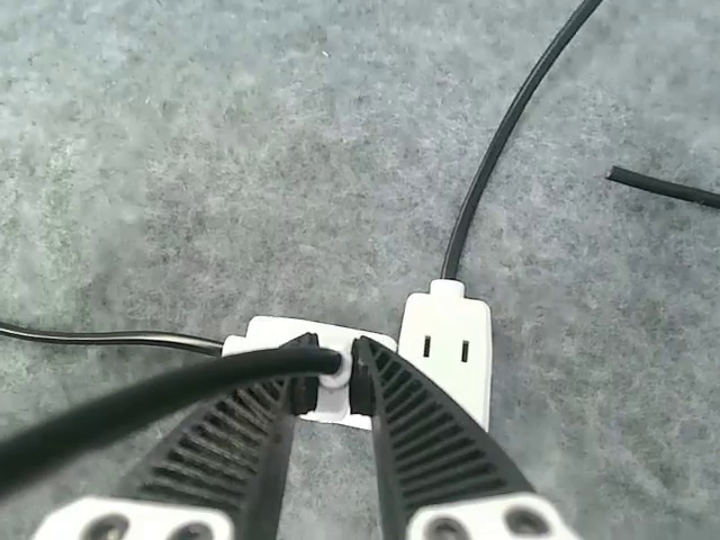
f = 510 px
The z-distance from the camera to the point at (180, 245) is 194mm.
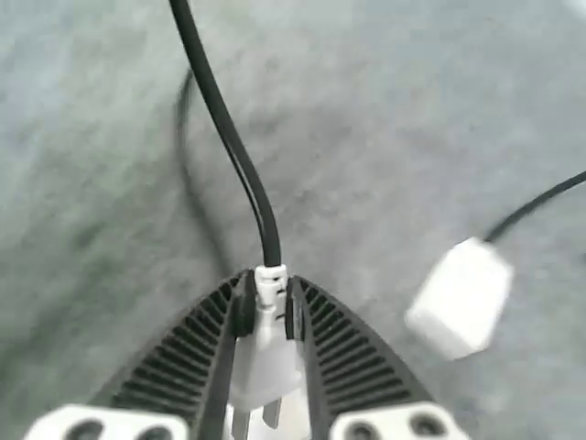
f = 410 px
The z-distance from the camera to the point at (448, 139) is 244mm.
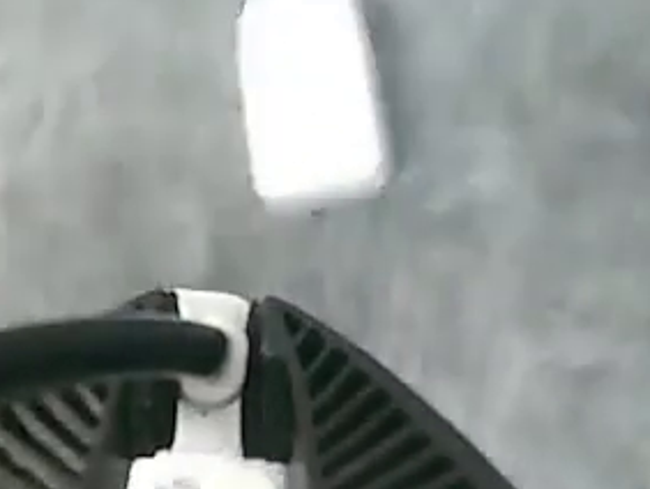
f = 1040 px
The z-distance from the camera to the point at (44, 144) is 275mm.
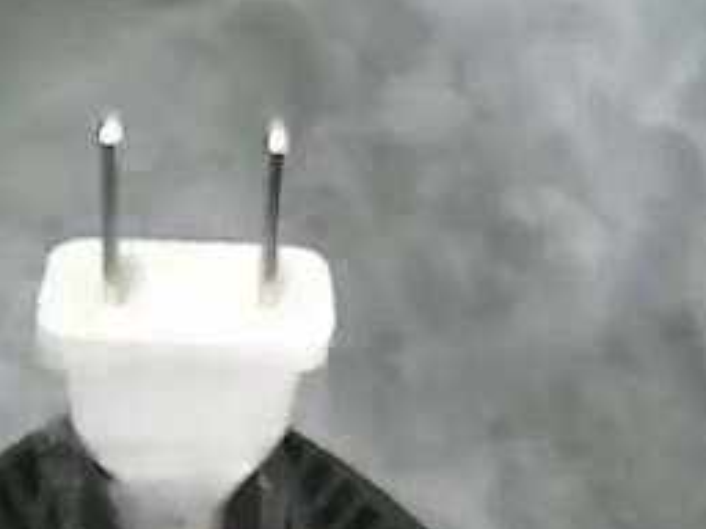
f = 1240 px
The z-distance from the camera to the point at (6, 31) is 182mm.
